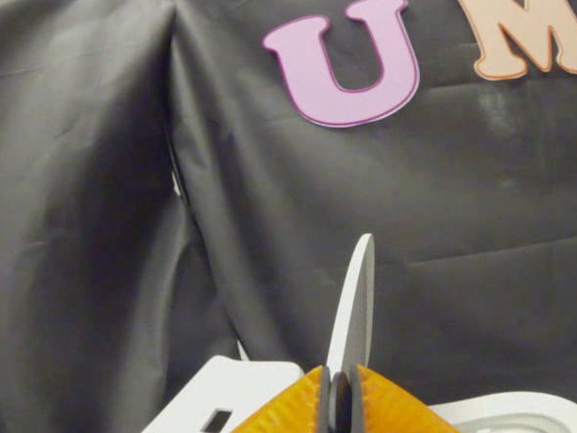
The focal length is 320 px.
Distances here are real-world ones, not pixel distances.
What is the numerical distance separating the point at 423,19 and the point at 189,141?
1.831 ft

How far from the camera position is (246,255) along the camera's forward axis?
62.1cm

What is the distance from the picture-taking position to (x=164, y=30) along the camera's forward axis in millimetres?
618

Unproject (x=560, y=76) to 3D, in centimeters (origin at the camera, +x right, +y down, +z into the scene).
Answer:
(49.8, -32.7, 37.2)

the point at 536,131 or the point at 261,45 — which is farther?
the point at 261,45

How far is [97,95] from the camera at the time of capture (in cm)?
45.4

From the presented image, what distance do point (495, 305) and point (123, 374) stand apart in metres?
0.65

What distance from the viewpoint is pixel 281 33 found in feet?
1.93

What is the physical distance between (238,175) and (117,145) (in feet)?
0.83

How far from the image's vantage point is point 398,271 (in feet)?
1.74

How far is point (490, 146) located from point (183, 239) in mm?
593

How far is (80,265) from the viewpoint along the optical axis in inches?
14.91

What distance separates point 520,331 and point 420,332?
213 mm

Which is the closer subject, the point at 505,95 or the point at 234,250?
the point at 505,95

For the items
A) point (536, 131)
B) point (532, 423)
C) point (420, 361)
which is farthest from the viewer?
point (420, 361)

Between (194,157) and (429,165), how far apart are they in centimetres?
45.8

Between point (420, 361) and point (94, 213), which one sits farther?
point (420, 361)

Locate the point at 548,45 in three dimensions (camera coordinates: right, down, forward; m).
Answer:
(0.476, -0.403, 0.362)

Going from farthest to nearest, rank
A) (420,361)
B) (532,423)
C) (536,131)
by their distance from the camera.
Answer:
1. (420,361)
2. (536,131)
3. (532,423)

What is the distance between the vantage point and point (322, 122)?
1.855 ft

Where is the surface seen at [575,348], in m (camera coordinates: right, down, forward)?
(0.612, 0.336, 0.411)

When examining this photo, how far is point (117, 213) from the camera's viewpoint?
466mm

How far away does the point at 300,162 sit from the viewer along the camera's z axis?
582mm
